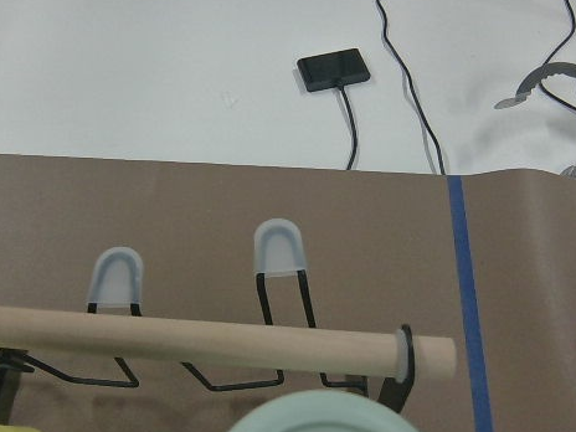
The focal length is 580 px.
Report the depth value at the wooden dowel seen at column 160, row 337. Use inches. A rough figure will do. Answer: 8 in or so.
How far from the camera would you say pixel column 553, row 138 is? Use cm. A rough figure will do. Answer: That's 60 cm.
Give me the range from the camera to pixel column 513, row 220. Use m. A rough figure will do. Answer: Looks like 0.42 m.
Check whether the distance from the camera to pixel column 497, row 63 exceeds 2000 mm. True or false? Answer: False
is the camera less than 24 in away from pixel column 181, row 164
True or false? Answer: True
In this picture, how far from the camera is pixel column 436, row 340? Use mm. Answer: 190 mm, roughly.
